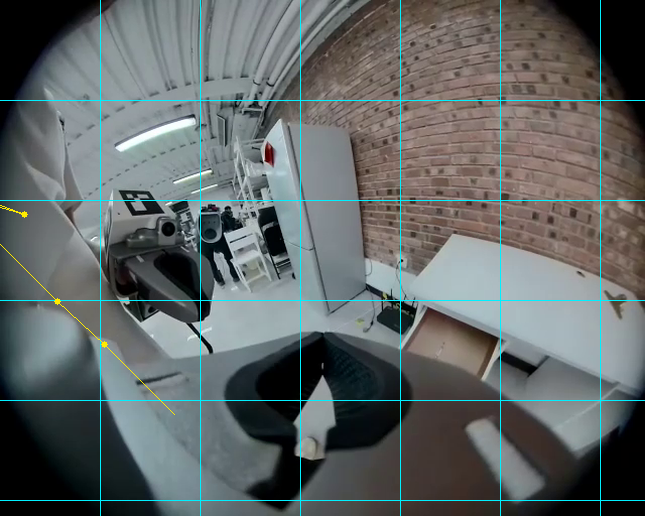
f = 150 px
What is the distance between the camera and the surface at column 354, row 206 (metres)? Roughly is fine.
1.2

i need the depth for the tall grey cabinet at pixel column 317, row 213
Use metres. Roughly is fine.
1.0

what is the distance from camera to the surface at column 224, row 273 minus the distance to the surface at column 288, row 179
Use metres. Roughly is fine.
2.0

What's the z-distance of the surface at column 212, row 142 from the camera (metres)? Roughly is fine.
2.9

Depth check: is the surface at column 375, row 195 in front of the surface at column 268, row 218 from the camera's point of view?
yes

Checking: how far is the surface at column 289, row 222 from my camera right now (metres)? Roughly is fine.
1.2

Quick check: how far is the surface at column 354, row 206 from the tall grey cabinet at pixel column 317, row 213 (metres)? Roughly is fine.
0.4

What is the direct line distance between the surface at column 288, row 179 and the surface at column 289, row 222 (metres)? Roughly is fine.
0.3

